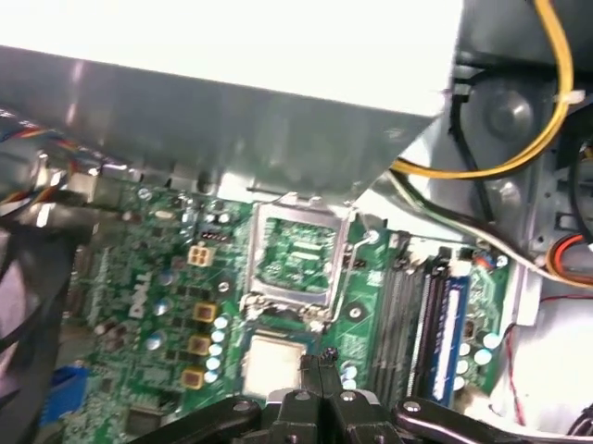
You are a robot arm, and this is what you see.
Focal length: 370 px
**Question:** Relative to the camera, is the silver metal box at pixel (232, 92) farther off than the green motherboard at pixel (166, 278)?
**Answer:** no

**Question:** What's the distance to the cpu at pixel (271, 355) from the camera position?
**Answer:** Looking through the camera, the cpu at pixel (271, 355) is about 0.200 m away.

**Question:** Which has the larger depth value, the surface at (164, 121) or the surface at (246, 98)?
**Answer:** In terms of distance to the camera, between the surface at (164, 121) and the surface at (246, 98) the larger belongs to the surface at (164, 121).

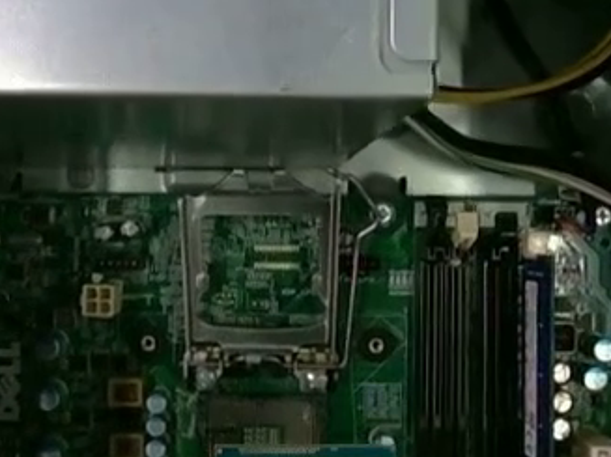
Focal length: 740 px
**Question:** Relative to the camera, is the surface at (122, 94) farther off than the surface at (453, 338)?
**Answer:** no

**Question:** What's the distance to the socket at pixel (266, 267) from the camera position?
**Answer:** Looking through the camera, the socket at pixel (266, 267) is about 0.245 m away.

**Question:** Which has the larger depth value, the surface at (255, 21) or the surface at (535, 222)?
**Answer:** In terms of distance to the camera, between the surface at (255, 21) and the surface at (535, 222) the larger belongs to the surface at (535, 222).

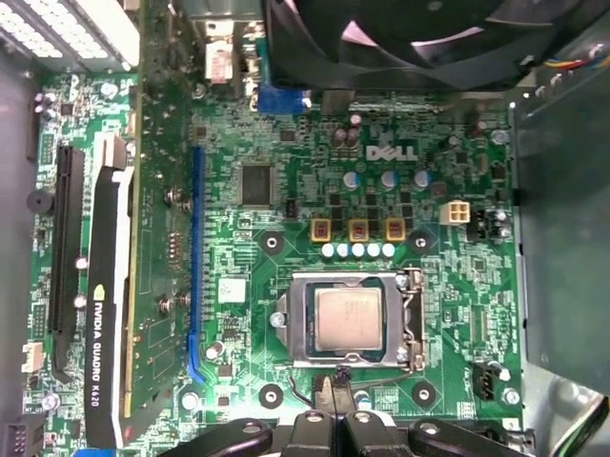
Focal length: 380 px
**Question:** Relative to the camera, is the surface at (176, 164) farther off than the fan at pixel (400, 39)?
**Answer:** yes

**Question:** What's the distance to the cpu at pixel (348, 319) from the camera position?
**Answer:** Looking through the camera, the cpu at pixel (348, 319) is about 0.182 m away.

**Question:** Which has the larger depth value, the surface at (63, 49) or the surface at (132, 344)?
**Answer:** In terms of distance to the camera, between the surface at (63, 49) and the surface at (132, 344) the larger belongs to the surface at (63, 49).

